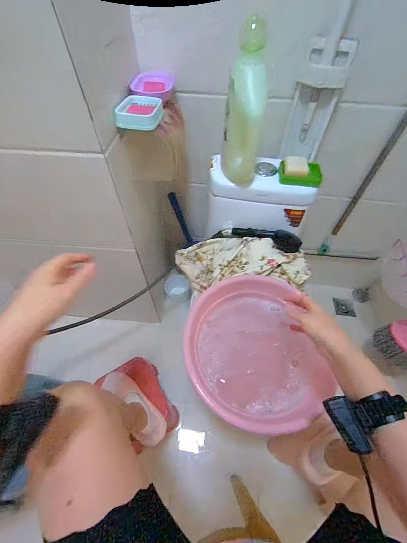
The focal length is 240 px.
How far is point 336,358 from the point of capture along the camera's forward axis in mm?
385

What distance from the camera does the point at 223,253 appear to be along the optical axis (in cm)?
75.1

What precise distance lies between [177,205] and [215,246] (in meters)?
0.318

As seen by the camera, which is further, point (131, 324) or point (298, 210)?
point (131, 324)

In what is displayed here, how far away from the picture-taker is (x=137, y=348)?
1.116 metres

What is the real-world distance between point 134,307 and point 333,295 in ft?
3.636

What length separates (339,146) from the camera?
2.879 ft

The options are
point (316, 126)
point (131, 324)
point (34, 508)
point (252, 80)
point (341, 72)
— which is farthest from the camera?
point (131, 324)

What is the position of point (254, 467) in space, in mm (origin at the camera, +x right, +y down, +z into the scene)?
(214, 813, 978)

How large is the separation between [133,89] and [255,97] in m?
0.308

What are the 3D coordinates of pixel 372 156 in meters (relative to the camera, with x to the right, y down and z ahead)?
(0.574, -0.391, 0.799)

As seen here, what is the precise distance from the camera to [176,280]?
3.881 feet

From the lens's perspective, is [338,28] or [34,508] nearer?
[34,508]

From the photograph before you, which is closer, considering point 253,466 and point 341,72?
point 341,72

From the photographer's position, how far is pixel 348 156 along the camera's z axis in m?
0.869

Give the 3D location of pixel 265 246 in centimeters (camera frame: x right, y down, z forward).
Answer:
(18.9, -7.7, 71.9)

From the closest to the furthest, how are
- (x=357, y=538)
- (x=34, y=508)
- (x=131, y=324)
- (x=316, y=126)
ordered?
1. (x=34, y=508)
2. (x=357, y=538)
3. (x=316, y=126)
4. (x=131, y=324)

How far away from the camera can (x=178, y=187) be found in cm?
93.9

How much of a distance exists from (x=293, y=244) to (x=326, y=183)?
0.446 meters

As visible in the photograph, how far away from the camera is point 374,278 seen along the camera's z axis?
3.812 ft

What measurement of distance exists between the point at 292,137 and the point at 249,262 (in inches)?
16.50

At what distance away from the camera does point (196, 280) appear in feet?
2.456

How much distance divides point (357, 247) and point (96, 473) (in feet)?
3.780
